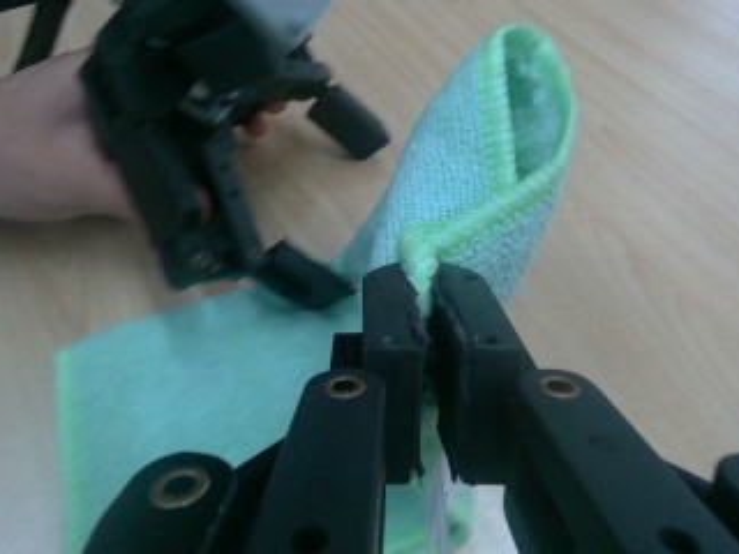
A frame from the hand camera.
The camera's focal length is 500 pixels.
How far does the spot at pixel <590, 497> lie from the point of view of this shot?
5.1 cm
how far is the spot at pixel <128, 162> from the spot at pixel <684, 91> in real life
31.4 cm
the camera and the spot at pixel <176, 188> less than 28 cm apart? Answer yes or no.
Yes
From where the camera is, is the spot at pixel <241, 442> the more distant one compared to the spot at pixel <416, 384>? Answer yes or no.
Yes
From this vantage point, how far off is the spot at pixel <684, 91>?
30.3 cm
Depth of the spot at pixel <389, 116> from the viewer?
29.6 cm
